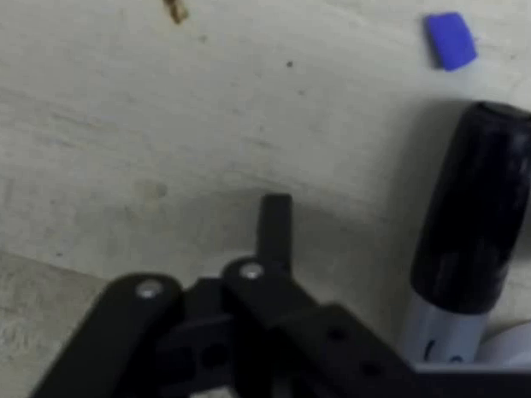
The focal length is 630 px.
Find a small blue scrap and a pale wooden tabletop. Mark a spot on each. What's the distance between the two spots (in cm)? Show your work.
Small blue scrap: pixel (451, 41), depth: about 14.9 cm
Pale wooden tabletop: pixel (15, 68), depth: about 15.3 cm
Difference across the image: about 10.5 cm
Depth difference = 15.3 - 14.9 = 0.4 cm
Straight-line distance = sqrt(difference across the image^2 + depth difference^2) = sqrt(10.5^2 + 0.4^2) = 10.5 cm
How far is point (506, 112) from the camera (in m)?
0.143
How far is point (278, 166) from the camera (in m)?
0.163
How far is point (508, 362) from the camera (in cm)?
17.2
